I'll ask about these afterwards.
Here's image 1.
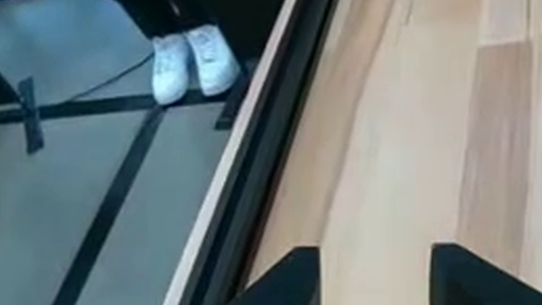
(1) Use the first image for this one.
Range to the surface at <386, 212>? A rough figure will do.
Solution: 32 cm.
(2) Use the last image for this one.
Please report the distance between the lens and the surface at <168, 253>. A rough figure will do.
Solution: 162 cm.
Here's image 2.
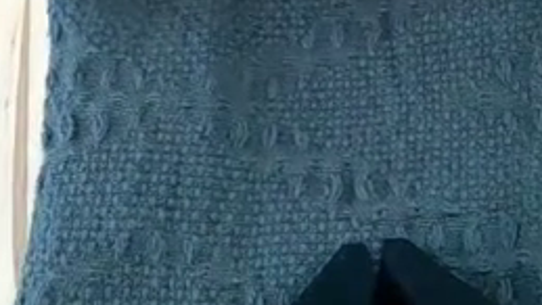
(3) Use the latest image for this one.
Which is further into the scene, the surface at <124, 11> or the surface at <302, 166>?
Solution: The surface at <124, 11>.
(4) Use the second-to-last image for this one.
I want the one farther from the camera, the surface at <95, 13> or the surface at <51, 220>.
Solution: The surface at <95, 13>.
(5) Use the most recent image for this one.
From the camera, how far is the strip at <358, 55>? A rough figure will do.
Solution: 13 cm.
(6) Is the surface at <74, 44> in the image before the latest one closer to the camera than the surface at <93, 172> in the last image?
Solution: Nope.
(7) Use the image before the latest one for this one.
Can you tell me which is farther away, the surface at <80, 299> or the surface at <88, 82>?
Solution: The surface at <88, 82>.
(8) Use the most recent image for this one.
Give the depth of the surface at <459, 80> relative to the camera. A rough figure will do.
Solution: 12 cm.
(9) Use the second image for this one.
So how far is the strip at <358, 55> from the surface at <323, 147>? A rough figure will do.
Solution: 2 cm.
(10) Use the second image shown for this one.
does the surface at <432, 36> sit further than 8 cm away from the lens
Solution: Yep.
